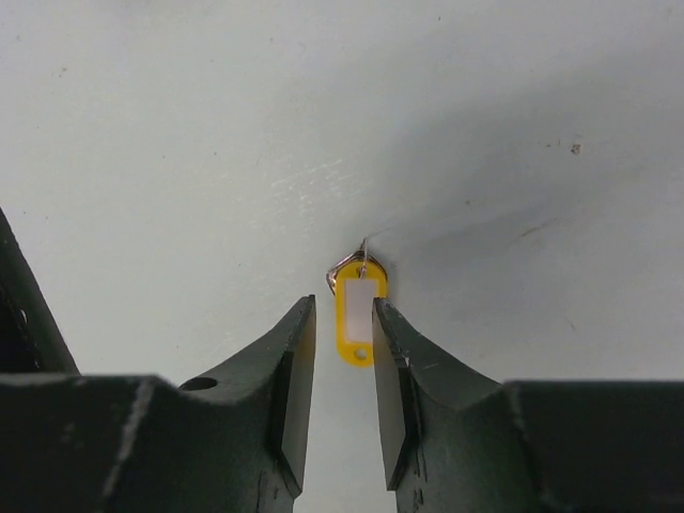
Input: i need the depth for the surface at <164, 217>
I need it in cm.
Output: about 18.9 cm
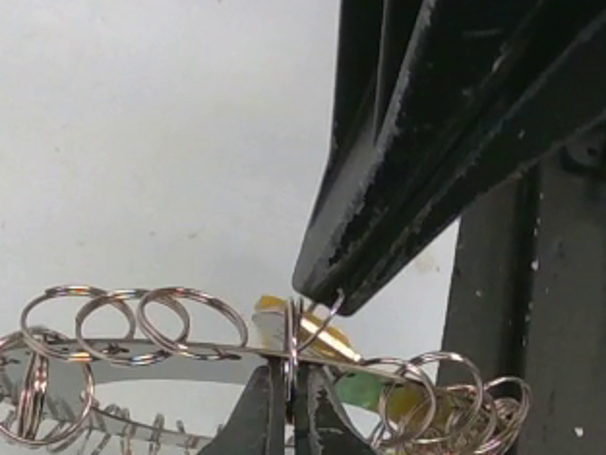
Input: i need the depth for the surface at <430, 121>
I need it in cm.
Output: about 11.7 cm
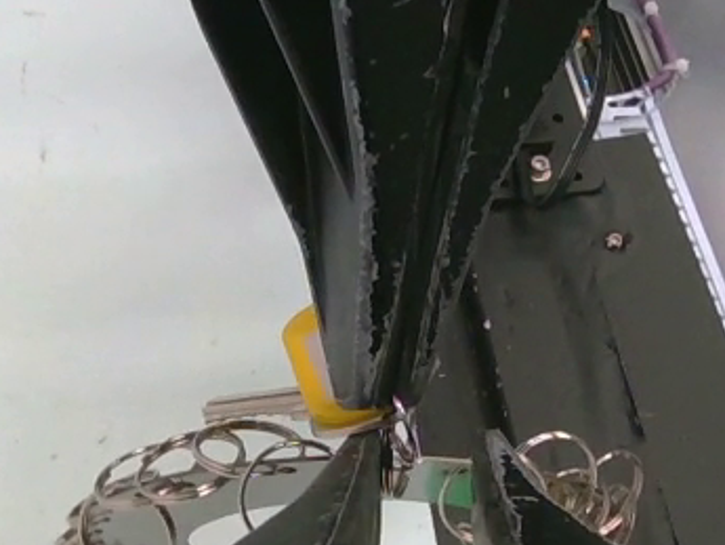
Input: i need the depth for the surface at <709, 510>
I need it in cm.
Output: about 34.4 cm
